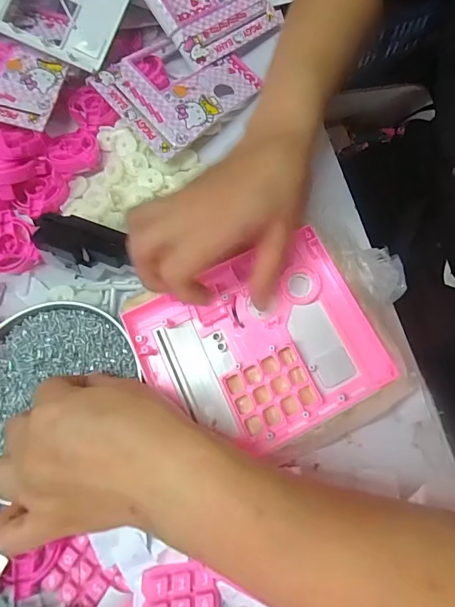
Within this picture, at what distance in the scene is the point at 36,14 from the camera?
1.242 feet

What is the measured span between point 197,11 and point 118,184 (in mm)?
206

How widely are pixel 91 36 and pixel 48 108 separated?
0.298 ft

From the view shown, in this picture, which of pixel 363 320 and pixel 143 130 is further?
pixel 143 130

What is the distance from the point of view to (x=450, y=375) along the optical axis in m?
0.375

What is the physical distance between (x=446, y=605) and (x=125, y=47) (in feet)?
1.657

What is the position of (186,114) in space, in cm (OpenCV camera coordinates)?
(-3.8, -18.3, 35.5)

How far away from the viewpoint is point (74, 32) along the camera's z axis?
1.172 ft

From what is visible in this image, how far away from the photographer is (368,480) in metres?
0.306

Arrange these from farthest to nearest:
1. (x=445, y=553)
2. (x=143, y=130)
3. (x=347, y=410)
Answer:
(x=143, y=130), (x=347, y=410), (x=445, y=553)

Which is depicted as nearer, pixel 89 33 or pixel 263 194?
pixel 263 194

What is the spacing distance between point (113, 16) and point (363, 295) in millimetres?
360

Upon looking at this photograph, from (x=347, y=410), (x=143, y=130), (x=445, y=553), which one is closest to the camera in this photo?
(x=445, y=553)

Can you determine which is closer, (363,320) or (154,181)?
(363,320)

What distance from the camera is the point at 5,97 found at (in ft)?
1.164

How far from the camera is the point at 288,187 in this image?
0.232 m

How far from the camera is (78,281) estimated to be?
0.356 meters

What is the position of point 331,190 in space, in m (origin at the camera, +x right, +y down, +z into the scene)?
(0.100, -0.109, 0.351)

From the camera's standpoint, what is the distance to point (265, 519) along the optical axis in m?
0.201

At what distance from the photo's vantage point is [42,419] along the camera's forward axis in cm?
23.9

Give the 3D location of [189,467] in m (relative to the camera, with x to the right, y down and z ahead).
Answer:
(-0.017, 0.079, 0.212)

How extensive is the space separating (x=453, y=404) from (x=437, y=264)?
138 millimetres

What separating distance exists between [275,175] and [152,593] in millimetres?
280
